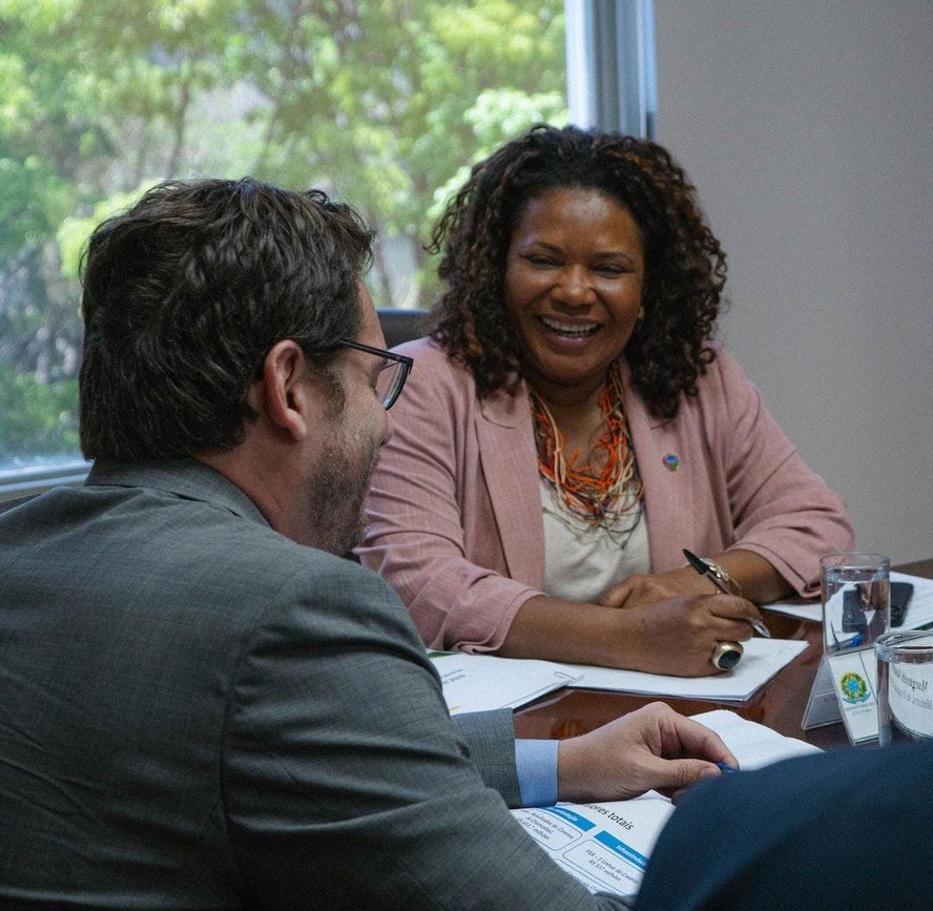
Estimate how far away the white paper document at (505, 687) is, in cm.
174.3
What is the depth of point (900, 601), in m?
1.871
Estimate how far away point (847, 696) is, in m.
1.618
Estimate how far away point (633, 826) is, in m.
1.521
